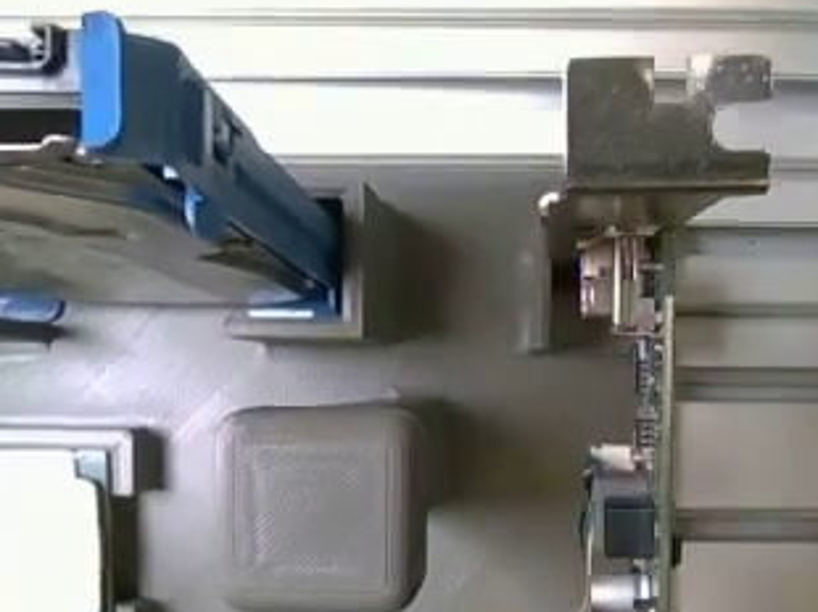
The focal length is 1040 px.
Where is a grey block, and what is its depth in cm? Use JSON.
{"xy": [320, 486], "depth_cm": 14.3}
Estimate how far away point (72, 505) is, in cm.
27.1
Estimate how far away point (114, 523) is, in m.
0.284
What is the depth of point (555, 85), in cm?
28.6
